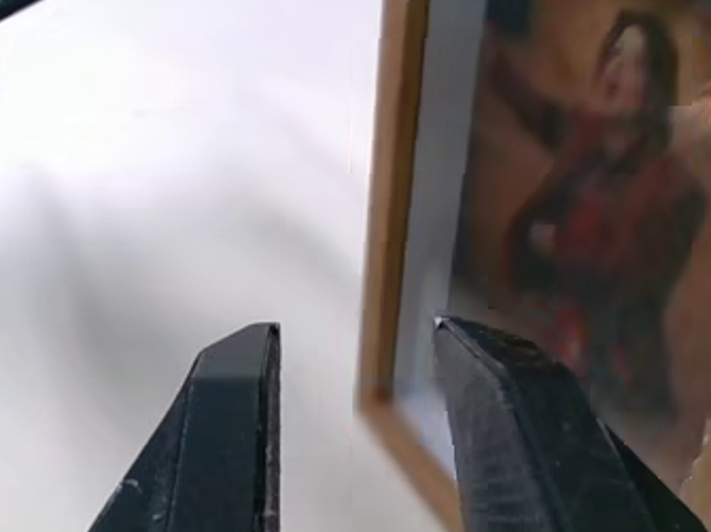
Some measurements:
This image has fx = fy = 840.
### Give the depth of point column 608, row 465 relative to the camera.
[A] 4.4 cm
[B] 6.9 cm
[B] 6.9 cm

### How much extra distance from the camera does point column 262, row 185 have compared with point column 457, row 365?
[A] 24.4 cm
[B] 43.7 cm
[A] 24.4 cm

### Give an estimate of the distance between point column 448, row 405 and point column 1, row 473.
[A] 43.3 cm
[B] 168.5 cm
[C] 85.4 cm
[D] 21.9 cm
[D] 21.9 cm

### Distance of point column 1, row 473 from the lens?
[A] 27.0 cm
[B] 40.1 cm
[A] 27.0 cm

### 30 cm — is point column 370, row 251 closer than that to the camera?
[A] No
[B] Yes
[B] Yes

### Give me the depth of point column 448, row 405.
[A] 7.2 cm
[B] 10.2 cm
[B] 10.2 cm

